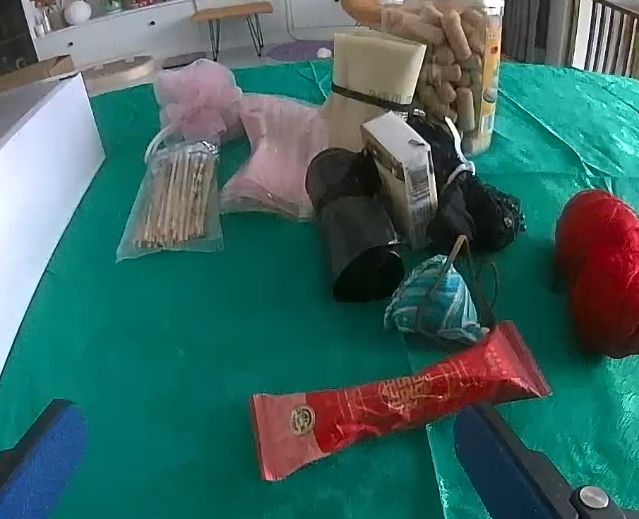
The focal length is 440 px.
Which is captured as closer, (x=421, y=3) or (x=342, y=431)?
(x=342, y=431)

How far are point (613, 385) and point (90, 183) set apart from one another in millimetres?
435

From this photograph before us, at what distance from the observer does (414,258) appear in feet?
0.879

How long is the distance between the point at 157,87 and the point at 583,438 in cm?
41.3

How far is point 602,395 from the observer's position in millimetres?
187

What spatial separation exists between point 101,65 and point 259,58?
1.137 m

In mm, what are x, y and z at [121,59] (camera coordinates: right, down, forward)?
(-1300, -1377, 2501)

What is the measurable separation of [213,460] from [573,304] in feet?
0.677

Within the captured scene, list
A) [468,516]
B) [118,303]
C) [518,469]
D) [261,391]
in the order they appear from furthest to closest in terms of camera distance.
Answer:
1. [118,303]
2. [261,391]
3. [468,516]
4. [518,469]

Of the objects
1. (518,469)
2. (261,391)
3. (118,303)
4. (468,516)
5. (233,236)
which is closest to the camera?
(518,469)

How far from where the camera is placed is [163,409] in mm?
193

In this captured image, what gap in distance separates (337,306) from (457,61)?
221 millimetres

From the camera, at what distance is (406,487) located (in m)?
0.163

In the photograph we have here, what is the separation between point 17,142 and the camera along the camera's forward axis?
248 millimetres

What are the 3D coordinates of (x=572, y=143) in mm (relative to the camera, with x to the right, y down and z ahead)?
(271, -123, 394)

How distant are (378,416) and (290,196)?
0.182 m

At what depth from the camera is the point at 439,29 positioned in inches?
11.62

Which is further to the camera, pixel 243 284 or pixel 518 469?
pixel 243 284

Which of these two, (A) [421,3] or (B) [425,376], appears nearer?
(B) [425,376]

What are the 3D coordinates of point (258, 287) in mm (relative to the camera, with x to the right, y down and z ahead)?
(-36, 16, 254)

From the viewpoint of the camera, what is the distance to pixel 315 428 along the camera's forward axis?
0.171 m

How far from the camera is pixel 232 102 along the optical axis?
0.389 meters

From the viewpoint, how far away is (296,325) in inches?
9.11
